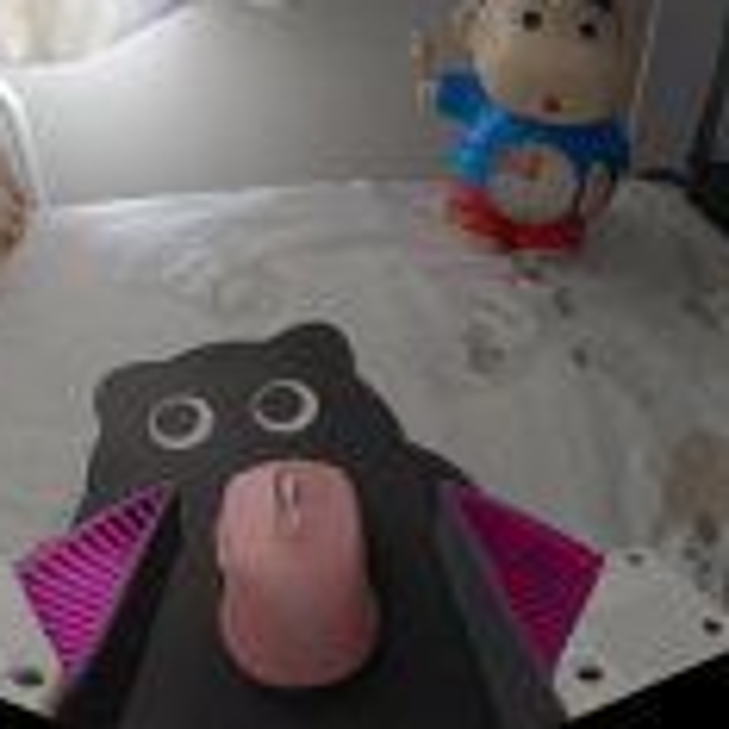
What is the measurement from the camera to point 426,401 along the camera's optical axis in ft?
1.016

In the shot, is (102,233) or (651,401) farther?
(102,233)

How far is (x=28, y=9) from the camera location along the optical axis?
36.7 cm

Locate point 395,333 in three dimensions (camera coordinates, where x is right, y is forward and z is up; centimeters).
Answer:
(2.0, 34.3, 1.9)

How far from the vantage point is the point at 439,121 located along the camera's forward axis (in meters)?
0.648

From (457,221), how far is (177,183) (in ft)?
1.399

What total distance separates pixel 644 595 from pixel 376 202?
395 mm

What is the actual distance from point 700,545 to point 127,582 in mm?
286

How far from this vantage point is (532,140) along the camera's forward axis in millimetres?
333

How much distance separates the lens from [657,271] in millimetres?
406

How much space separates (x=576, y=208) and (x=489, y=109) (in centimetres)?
9.9

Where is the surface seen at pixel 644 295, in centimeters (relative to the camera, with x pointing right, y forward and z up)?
(22.1, 38.5, 4.6)

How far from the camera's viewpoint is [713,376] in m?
0.332

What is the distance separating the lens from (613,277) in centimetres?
39.7

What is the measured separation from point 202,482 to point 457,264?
0.781ft

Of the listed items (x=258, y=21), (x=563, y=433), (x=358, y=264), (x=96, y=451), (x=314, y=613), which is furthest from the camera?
(x=258, y=21)

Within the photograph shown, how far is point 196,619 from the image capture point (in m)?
0.216

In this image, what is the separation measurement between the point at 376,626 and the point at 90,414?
192mm

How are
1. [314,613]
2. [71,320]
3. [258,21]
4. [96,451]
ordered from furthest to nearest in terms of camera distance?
[258,21] → [71,320] → [96,451] → [314,613]

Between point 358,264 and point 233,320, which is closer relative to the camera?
point 233,320

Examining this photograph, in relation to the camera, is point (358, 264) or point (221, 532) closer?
point (221, 532)

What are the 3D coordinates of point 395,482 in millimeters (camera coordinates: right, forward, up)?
(16, 274, -61)

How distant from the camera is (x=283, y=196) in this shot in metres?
0.439
